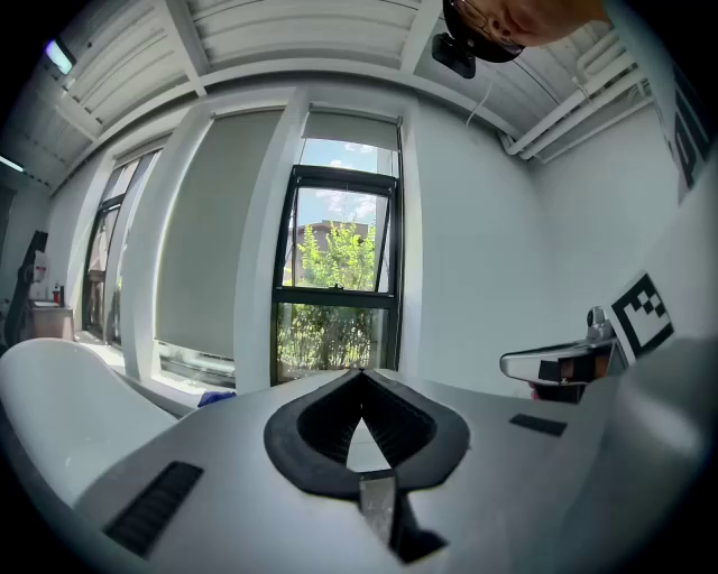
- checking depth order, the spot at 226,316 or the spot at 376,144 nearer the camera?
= spot at 226,316
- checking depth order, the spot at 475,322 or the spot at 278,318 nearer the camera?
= spot at 475,322
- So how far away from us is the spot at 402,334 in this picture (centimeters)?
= 98
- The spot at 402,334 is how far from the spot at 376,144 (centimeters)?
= 136
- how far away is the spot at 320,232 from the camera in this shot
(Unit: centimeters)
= 118
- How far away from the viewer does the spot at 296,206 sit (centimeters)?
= 111
